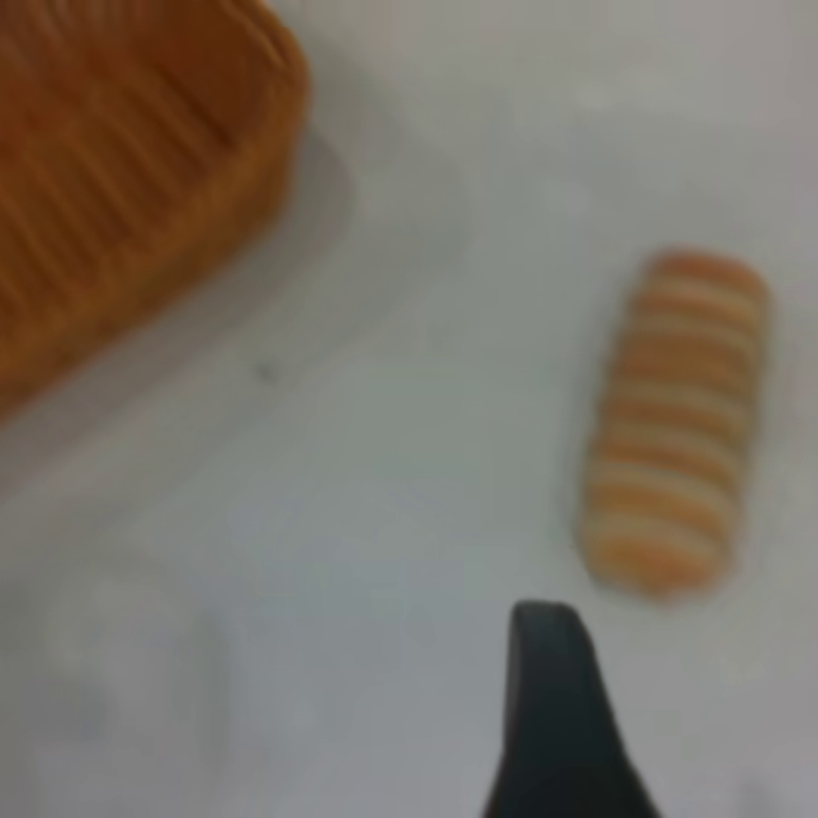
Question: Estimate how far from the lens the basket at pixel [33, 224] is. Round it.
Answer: roughly 0.52 m

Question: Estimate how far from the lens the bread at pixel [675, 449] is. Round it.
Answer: roughly 0.39 m

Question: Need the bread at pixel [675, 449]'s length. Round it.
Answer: roughly 0.14 m

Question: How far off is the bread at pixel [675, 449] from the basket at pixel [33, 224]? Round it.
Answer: roughly 0.33 m

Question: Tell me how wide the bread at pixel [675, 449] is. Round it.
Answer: roughly 0.06 m

